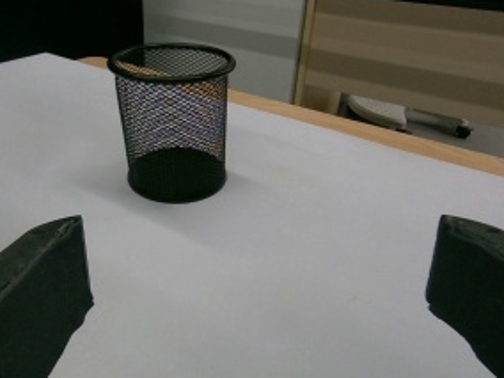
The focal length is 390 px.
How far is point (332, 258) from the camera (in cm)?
25.6
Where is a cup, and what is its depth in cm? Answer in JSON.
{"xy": [173, 121], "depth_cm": 26.2}
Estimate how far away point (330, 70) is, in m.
1.44
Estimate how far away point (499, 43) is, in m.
1.11
